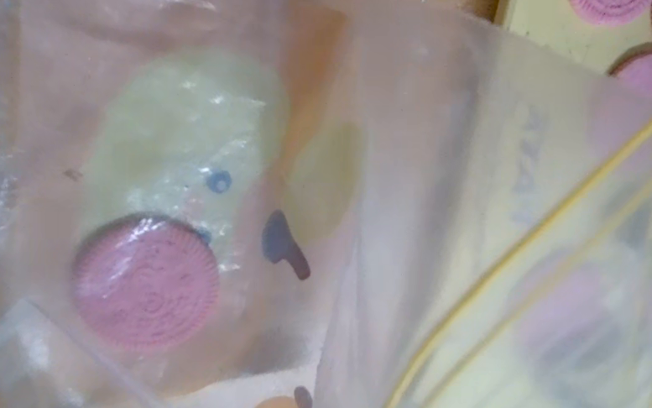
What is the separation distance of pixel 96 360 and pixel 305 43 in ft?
0.385

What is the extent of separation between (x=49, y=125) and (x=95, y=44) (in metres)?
0.025

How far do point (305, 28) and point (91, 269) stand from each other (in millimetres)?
95

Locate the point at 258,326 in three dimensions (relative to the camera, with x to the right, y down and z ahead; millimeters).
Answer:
(-23, 41, 201)

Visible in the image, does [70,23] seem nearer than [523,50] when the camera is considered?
Yes

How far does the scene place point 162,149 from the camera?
0.171 meters

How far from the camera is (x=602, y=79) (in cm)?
20.5

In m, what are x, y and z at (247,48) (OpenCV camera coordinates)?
(-0.023, -0.043, 0.168)

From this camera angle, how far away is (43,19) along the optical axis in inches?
5.94

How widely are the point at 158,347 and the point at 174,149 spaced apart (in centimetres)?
6.5

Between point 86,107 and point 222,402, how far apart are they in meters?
0.108

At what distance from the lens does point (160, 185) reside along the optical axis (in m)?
0.175

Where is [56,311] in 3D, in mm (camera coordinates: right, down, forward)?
(-82, 31, 179)

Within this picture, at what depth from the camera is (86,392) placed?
19.1cm

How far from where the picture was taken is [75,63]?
157 millimetres

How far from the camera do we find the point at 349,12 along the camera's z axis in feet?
0.568

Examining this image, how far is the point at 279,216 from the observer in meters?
0.190

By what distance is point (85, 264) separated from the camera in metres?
0.176

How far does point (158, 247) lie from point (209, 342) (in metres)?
0.039
